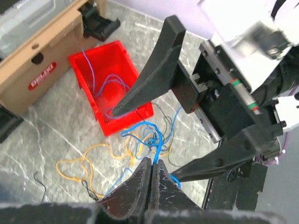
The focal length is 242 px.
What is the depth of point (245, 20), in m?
0.14
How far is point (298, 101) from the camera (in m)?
0.44
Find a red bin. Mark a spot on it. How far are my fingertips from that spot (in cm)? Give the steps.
Where the fingertips would meet: pixel (154, 163), depth ≈ 14.9 cm
Red bin: pixel (109, 83), depth ≈ 58.1 cm
Forward = object depth − fingertip depth = 58.1 − 14.9 = 43.2 cm
Right of the fingertips ≈ -12.6 cm
Down from the fingertips ≈ -14.2 cm
Distance = √(forward² + right² + down²) = √(43.2² + (-12.6)² + (-14.2)²) = 47.2 cm
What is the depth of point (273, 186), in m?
0.58
